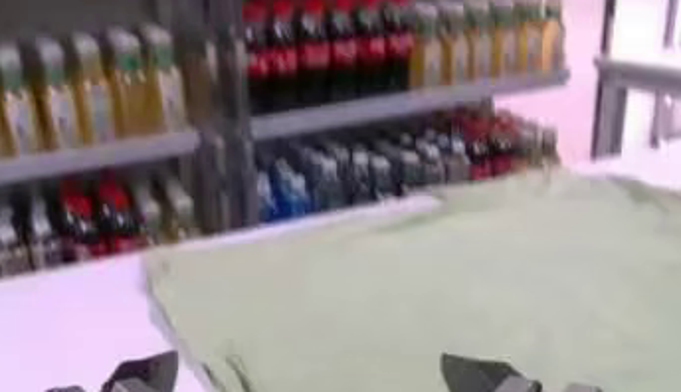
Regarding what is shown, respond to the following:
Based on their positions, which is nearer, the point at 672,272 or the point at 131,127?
the point at 672,272

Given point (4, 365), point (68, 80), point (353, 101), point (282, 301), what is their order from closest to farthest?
point (4, 365) → point (282, 301) → point (68, 80) → point (353, 101)

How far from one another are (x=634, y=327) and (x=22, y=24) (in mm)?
961

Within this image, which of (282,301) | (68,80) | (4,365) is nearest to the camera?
(4,365)

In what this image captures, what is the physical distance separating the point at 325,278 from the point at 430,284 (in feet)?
0.26

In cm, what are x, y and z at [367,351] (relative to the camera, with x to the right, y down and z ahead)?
(1.6, 10.2, 43.0)

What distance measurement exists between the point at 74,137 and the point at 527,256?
2.234 feet

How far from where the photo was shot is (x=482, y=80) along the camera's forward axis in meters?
1.22

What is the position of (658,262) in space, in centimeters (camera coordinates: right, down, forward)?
(24.2, 5.1, 52.7)

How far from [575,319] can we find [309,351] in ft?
0.60

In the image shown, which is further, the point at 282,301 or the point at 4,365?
the point at 282,301

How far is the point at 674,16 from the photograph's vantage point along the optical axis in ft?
9.31

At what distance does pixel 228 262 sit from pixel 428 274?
0.16 meters

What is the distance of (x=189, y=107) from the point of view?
1.00 metres

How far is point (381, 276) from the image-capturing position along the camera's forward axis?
20.08 inches

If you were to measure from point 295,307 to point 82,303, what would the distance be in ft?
0.54

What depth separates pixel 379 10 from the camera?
1.14 meters

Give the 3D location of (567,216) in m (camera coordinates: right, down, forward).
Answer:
(0.197, 0.019, 0.597)

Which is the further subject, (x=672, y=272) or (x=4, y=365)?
(x=672, y=272)

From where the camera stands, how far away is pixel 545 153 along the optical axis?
1292mm

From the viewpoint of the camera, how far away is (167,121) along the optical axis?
0.99m

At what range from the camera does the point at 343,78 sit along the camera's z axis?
3.688ft

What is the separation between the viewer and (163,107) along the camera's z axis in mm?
986
